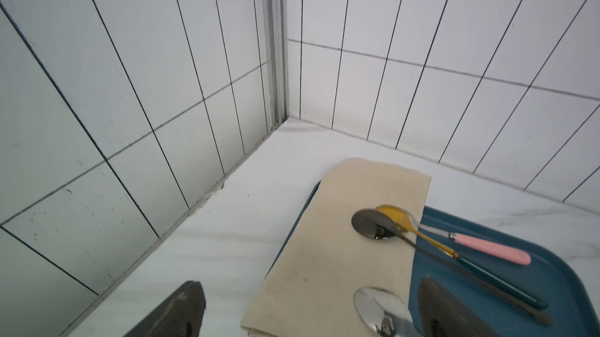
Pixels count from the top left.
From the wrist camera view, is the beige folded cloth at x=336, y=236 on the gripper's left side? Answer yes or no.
no

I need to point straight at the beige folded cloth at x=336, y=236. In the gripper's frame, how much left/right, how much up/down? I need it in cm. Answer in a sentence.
To center the beige folded cloth at x=336, y=236 on the tool axis, the gripper moves 4.3 cm right and 11.1 cm down.

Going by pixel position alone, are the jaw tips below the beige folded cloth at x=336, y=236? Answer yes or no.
Yes.

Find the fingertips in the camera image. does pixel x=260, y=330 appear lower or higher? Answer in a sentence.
In the camera image, pixel x=260, y=330 appears lower than the fingertips.

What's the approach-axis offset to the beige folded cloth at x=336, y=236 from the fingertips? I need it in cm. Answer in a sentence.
Along the tool axis, the beige folded cloth at x=336, y=236 sits beyond the tool tip by 13.8 cm.

